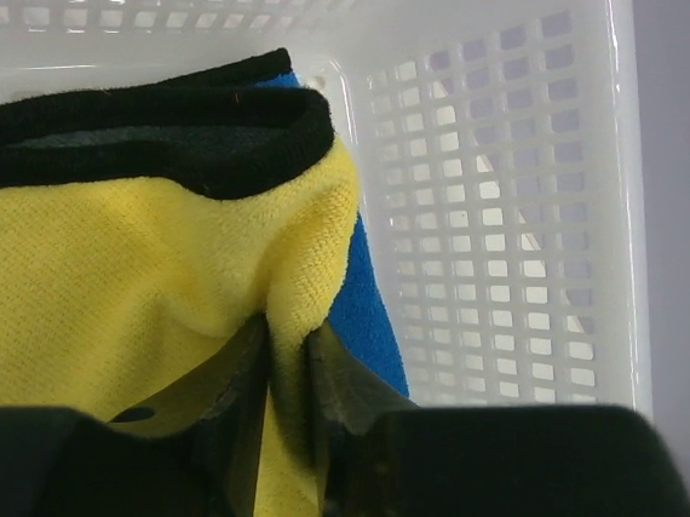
> Lateral shift needed to align the end effector with the yellow towel near x=78, y=293 (metres)? Leave out the unit. Count right as positive.
-0.058
> Is the white slotted basket near x=478, y=85 leftward or rightward of the gripper?
right
> How deep is the white slotted basket near x=478, y=85 relative to the fingertips, in the gripper's pointing direction (metres)? Leave out the unit.
0.083
